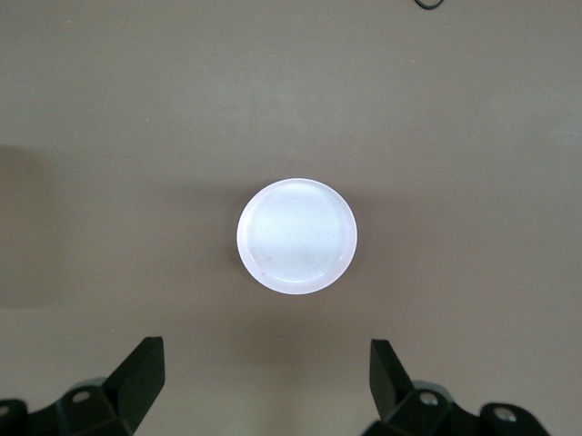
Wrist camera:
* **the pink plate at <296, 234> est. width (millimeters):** 185
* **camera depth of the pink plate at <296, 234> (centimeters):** 55.4
